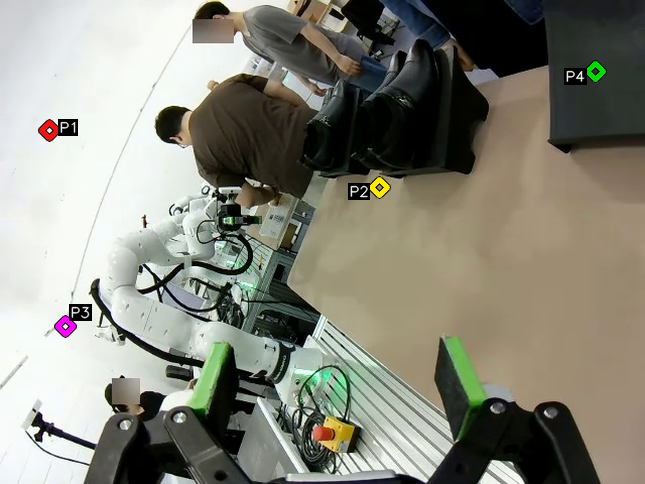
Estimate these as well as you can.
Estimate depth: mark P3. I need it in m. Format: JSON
{"result_m": 3.28}
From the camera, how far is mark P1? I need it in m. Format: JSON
{"result_m": 2.95}
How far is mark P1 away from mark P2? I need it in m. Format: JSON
{"result_m": 3.83}
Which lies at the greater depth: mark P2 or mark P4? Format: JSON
{"result": "mark P2"}
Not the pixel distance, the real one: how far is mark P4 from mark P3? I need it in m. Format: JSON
{"result_m": 4.48}
